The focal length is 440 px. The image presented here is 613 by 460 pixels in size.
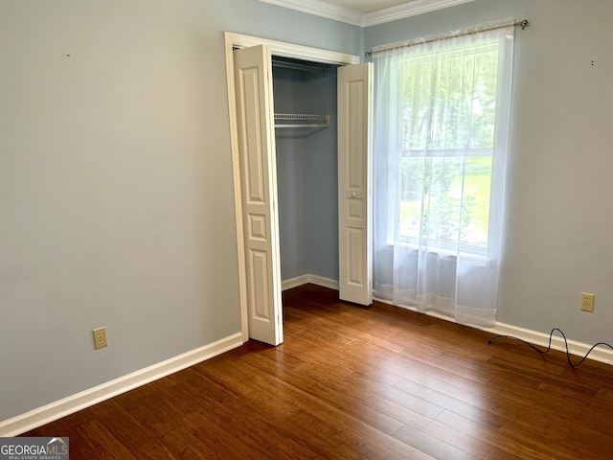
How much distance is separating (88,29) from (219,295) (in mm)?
1864

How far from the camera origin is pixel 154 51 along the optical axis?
8.73 feet

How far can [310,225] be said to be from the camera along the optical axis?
4758mm

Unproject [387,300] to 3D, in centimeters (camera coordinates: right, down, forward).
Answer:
(77, 67, 416)

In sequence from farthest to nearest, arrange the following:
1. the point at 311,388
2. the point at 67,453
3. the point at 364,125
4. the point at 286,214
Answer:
the point at 286,214
the point at 364,125
the point at 311,388
the point at 67,453

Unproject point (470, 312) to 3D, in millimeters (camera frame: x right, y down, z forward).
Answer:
(1327, 670, 3518)

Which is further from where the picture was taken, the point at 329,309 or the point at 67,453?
the point at 329,309

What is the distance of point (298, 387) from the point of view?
2.73 m

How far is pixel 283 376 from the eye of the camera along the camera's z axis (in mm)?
2877

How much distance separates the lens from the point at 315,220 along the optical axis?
4.71 metres

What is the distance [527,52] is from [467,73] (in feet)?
1.35

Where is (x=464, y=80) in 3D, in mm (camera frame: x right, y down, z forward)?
(1189, -1124, 3285)

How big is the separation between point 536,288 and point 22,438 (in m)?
3.37

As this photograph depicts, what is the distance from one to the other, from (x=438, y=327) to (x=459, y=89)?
1890mm

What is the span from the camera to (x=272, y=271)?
3.20m

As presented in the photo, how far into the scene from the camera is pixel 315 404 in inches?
100

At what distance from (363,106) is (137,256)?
7.31 ft

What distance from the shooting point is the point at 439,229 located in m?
3.60

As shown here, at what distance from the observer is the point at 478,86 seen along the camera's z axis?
3221mm

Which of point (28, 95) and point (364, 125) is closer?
point (28, 95)

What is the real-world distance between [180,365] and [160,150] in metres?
1.46

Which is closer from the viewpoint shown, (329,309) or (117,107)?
(117,107)

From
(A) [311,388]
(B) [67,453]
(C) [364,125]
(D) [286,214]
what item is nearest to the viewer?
(B) [67,453]
